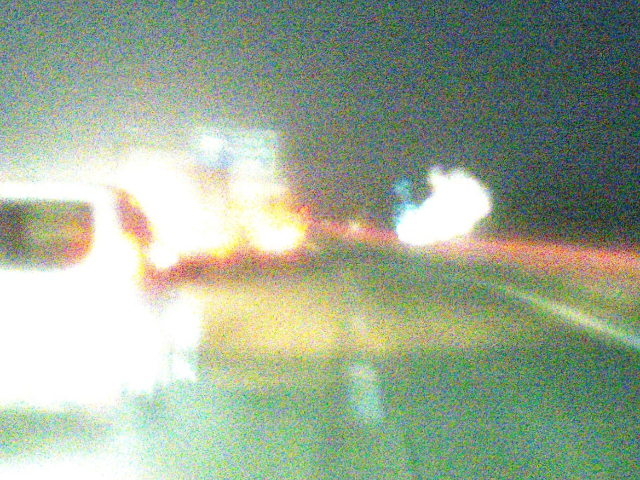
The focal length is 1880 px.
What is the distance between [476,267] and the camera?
77655mm

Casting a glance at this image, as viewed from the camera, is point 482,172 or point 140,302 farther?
point 482,172

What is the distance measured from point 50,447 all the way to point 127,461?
47 cm

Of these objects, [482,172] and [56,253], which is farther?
[482,172]

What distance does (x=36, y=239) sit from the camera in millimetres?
11366

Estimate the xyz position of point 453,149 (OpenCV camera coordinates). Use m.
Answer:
(5.52, -3.73, 77.75)

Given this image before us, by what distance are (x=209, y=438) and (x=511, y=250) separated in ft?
213

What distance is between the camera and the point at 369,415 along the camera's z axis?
1470 centimetres

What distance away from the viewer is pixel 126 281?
11.7 metres

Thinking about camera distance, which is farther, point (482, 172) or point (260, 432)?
point (482, 172)

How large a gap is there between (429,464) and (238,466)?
1278mm

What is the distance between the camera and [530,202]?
254 ft

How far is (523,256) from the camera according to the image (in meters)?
77.7

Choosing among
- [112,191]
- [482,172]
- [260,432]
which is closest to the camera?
[112,191]

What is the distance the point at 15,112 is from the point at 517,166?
20.8 metres

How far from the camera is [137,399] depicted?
11.5 meters

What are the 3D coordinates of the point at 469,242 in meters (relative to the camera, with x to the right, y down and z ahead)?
(6.21, 0.11, 77.77)

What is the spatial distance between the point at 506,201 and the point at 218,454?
66.8 m

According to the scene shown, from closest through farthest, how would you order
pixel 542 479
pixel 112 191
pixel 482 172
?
pixel 542 479 < pixel 112 191 < pixel 482 172

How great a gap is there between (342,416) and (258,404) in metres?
1.48

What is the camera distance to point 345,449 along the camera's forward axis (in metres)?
12.7

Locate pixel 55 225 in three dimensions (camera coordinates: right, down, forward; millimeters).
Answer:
(-1593, -86, 11337)

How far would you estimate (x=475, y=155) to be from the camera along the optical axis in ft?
255
